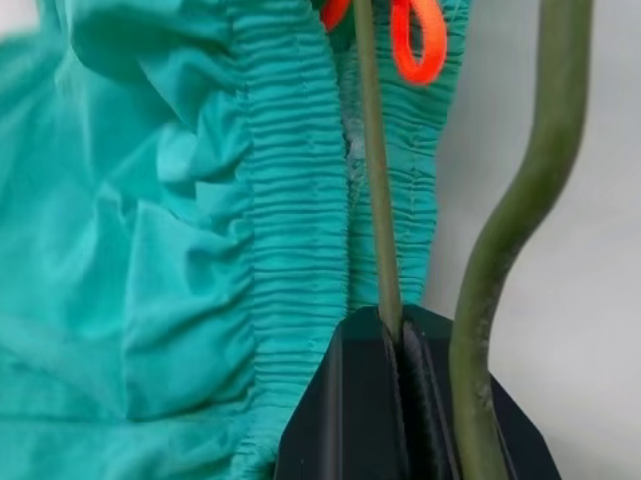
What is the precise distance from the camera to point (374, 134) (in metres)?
0.087

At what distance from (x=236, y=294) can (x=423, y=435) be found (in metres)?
0.053

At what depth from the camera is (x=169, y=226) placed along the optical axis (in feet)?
0.382

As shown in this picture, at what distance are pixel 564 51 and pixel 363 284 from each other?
61mm

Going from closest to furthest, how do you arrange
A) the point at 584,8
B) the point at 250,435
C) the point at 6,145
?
1. the point at 584,8
2. the point at 250,435
3. the point at 6,145

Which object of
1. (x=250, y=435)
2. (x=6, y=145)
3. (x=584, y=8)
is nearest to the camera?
(x=584, y=8)

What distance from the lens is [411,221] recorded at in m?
0.112

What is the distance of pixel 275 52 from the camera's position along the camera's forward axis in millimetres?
110

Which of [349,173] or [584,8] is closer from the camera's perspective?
[584,8]

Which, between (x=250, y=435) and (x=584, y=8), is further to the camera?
(x=250, y=435)

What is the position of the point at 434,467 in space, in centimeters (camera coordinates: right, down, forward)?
(1.3, 2.7, 6.0)

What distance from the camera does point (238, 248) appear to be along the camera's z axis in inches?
4.25

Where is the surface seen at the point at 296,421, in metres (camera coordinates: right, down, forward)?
(-0.003, 0.023, 0.065)

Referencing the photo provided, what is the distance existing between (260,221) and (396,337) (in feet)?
0.134

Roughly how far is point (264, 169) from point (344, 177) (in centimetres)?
1.8

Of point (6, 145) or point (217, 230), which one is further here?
point (6, 145)

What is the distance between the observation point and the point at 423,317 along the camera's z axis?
80mm

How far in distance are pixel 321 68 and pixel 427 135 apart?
27 mm

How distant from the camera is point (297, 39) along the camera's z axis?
4.26 inches

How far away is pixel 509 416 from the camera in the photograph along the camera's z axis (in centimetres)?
6.4

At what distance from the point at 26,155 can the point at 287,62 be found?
0.374 feet

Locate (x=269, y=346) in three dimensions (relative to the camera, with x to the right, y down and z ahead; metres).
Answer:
(-0.010, 0.021, 0.104)

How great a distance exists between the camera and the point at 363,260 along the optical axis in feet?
0.348
